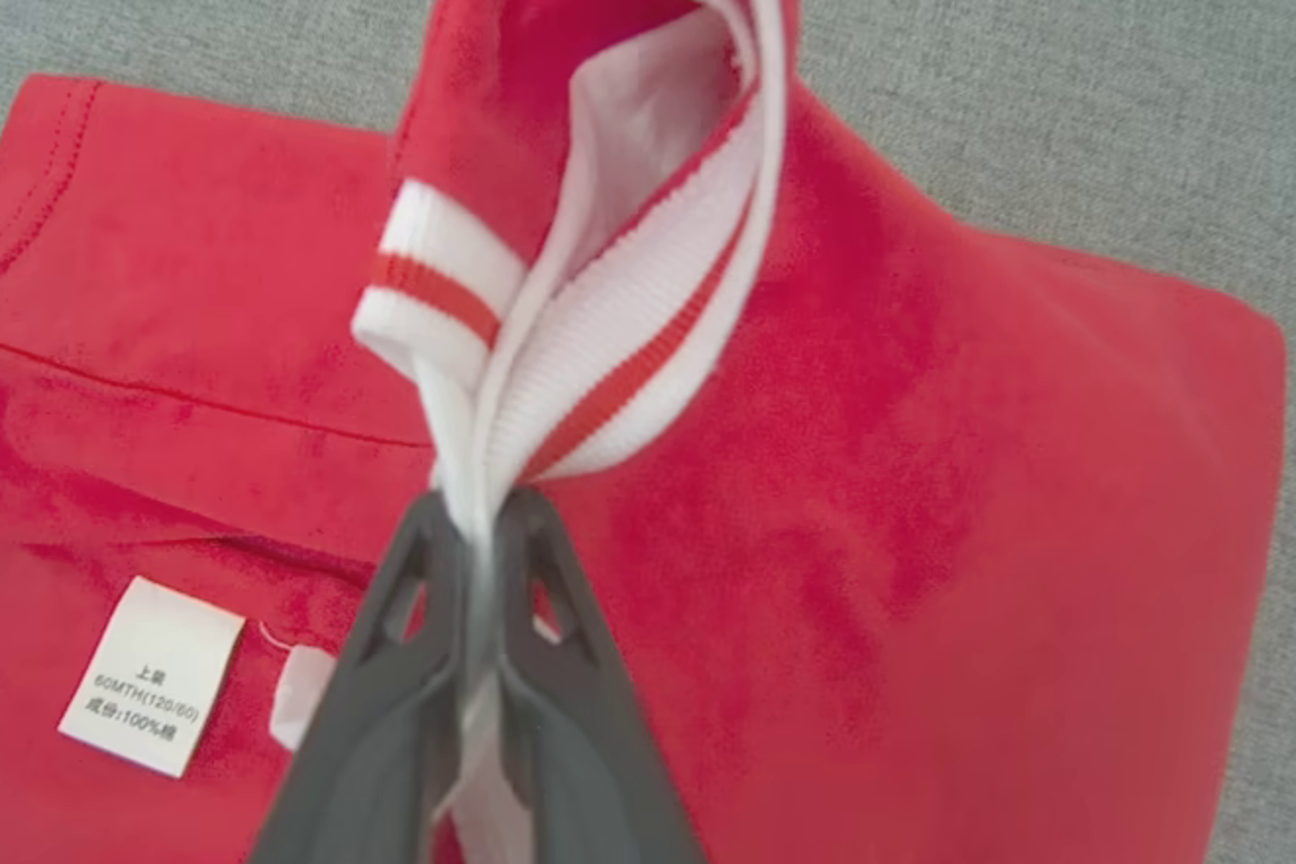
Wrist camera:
**How wide does the white care label near column 150, row 678 measure in meters? Answer in JSON.**
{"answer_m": 0.025}

**What's the depth of the white care label near column 150, row 678 in this frame in meters? Answer in JSON.**
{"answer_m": 0.181}

**the depth at the flat red cloth near column 982, row 539 in meters? Answer in JSON.**
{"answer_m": 0.163}

